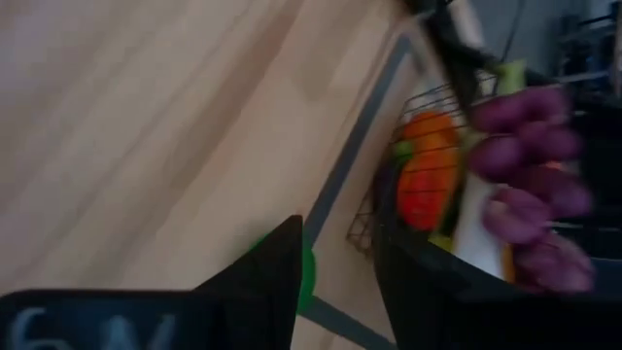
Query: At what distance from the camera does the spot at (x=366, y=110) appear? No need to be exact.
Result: 40 cm.
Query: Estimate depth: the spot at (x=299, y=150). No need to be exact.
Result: 33 cm.
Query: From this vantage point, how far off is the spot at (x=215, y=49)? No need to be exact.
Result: 26 cm.
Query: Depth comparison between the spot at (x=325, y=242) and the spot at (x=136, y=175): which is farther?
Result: The spot at (x=325, y=242).
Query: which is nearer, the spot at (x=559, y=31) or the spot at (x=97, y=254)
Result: The spot at (x=97, y=254).
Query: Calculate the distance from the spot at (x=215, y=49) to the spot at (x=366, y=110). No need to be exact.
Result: 20 cm.
